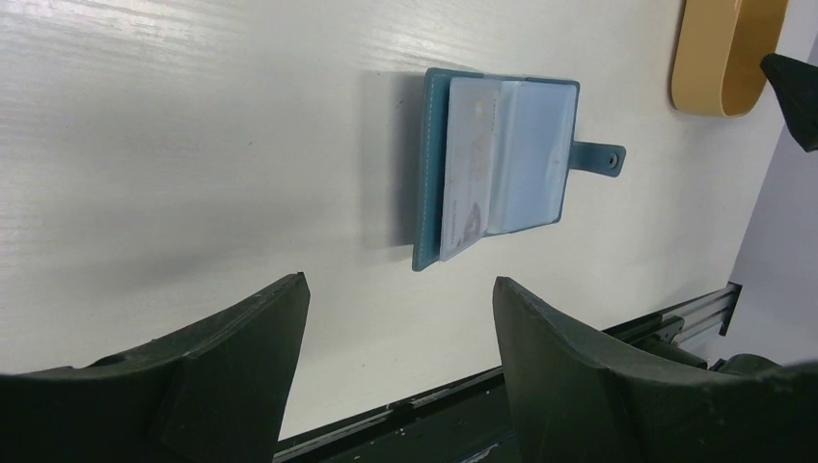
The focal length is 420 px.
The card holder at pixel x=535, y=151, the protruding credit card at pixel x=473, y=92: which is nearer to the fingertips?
protruding credit card
